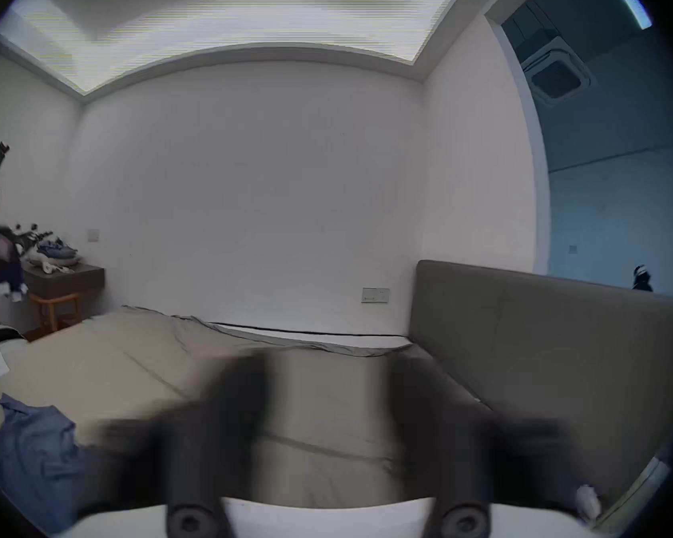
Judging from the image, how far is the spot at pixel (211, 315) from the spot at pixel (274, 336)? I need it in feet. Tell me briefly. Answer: Straight line: 1.5 feet.
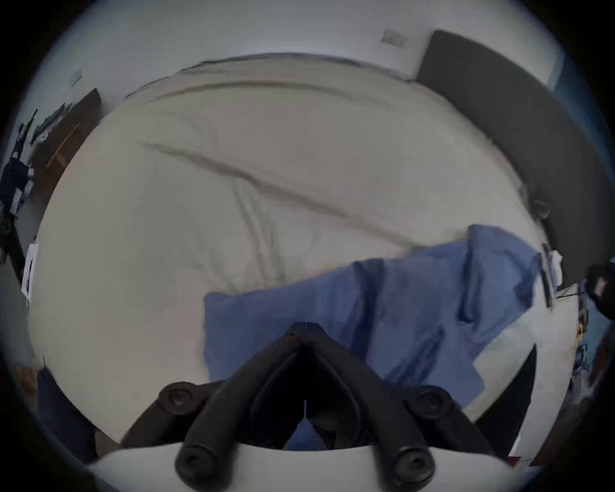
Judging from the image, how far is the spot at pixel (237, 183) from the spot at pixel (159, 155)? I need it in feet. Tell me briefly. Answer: Straight line: 0.6 feet.
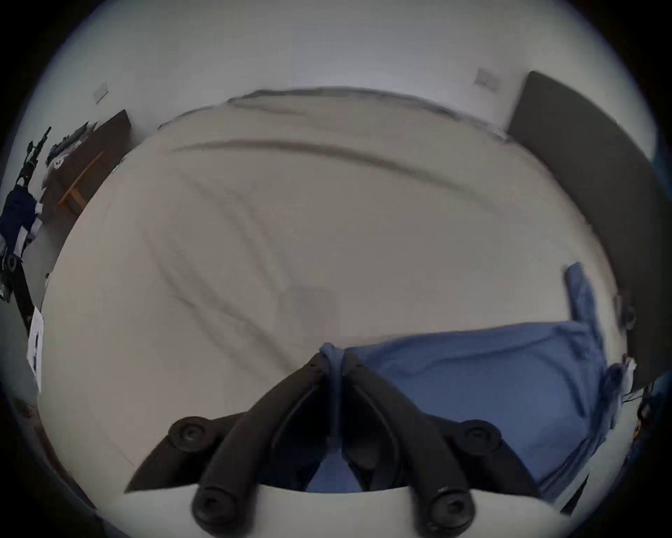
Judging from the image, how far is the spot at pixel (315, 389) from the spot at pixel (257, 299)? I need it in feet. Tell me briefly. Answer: Straight line: 0.4 feet.
